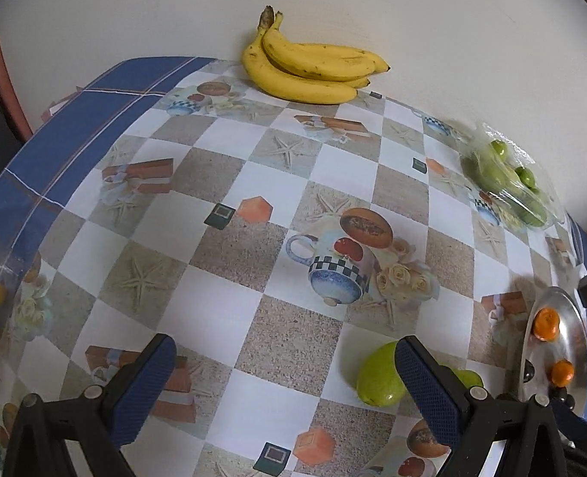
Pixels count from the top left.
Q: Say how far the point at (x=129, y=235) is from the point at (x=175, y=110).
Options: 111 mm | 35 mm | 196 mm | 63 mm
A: 196 mm
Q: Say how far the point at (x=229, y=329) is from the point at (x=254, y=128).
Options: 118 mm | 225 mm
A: 225 mm
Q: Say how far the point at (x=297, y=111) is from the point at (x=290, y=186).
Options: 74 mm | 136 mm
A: 136 mm
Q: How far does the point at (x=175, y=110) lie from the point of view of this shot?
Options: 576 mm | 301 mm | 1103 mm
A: 301 mm
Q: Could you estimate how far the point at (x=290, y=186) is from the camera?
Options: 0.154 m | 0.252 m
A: 0.252 m
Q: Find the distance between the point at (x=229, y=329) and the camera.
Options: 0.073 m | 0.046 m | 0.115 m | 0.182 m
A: 0.182 m
